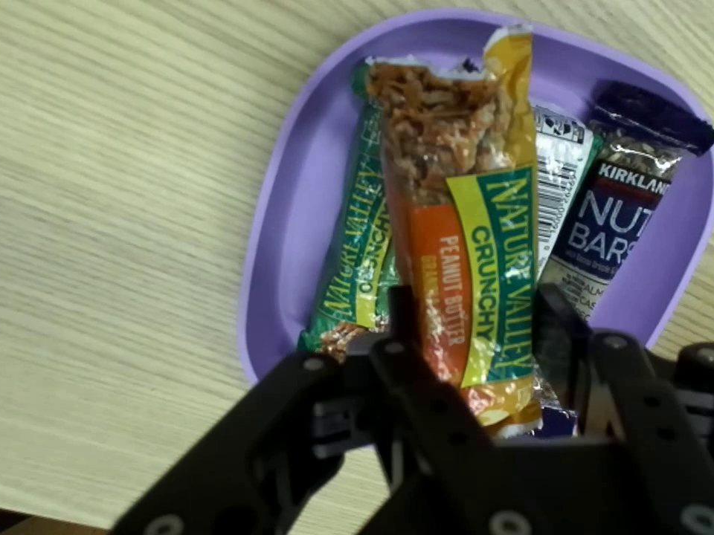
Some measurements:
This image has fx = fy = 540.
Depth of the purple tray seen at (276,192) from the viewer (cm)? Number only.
20.0
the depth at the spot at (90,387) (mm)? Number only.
246
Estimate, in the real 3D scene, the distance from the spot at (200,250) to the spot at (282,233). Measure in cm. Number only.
3.5
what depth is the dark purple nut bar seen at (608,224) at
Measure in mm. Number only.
214
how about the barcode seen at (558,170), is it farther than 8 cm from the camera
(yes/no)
Yes
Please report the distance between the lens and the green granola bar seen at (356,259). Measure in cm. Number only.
20.4
